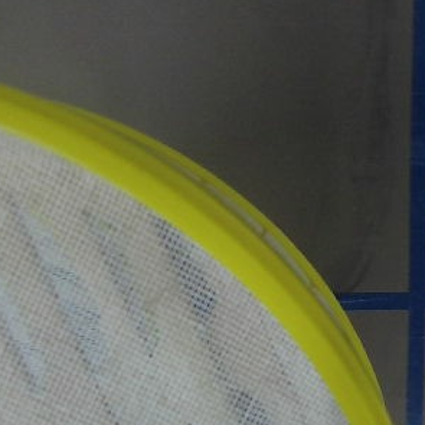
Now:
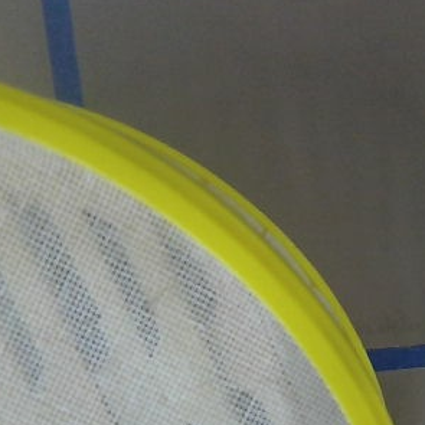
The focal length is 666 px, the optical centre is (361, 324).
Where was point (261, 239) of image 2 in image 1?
moved
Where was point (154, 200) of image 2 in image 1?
moved
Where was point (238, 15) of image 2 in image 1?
[87, 32]
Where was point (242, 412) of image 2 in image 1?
moved
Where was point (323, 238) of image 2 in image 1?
hidden
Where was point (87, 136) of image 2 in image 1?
moved
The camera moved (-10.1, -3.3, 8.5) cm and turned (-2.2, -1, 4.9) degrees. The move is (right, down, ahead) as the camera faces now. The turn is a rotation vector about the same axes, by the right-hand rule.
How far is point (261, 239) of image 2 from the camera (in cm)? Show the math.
In image 1: it moved, so can't triangulate
Depth ≈ 11.7 cm
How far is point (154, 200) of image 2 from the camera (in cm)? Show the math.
In image 1: it moved, so can't triangulate
Depth ≈ 10.9 cm
